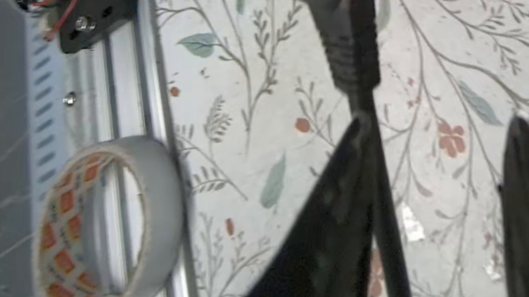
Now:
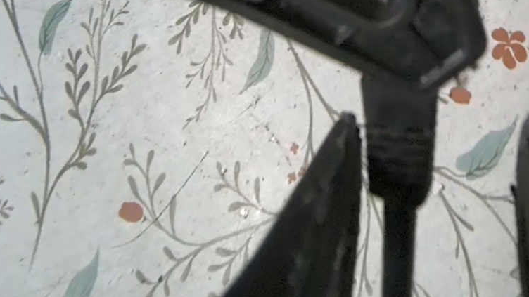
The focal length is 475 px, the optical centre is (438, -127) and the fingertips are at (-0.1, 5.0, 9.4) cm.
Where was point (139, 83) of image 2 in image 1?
[300, 33]
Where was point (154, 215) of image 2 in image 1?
[317, 128]
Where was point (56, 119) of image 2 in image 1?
[251, 59]
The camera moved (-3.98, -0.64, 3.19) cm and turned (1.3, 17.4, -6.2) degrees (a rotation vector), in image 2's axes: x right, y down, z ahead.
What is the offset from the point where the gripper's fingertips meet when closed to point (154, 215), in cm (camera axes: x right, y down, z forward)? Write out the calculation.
Match in image 1: (317, 128)
Lens distortion: small
Without the rotation = (317, 128) rotated by (-1.3, -17.4, 6.2) degrees = (108, 156)
Disparity in y = 156 - 215 = -59 px
Pixels from centre = 156 - (-127) = 283 px
Depth = (focal length * move down - pixels from centre * move ahead) / disparity = (475 * (-0.64) - 283 * 3.19) / (-59) = (-304 - 902.77) / (-59) = -1206.77 / (-59) = 20.5 cm
Right of the camera ~ -12.3 cm
Down from the camera ~ 13.9 cm
Offset = (right, down, depth) - fingertips = (-12.3, 13.9, 20.5) - (-0.1, 5.0, 9.4) = (-12.2, 8.9, 11.1) cm
Would the fingertips close on that exact spot? no
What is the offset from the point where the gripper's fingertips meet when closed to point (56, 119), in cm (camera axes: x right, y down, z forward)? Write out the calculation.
Match in image 1: (251, 59)
Lens distortion: small
Without the rotation = (251, 59) rotated by (-1.3, -17.4, 6.2) degrees = (26, 76)
Disparity in y = 76 - 119 = -43 px
Pixels from centre = 76 - (-127) = 203 px
Depth = (focal length * move down - pixels from centre * move ahead) / disparity = (475 * (-0.64) - 203 * 3.19) / (-43) = (-304 - 647.57) / (-43) = -951.57 / (-43) = 22.1 cm
Right of the camera ~ -17.8 cm
Down from the camera ~ 10.8 cm
Offset = (right, down, depth) - fingertips = (-17.8, 10.8, 22.1) - (-0.1, 5.0, 9.4) = (-17.7, 5.8, 12.7) cm
Would the fingertips close on that exact spot? no
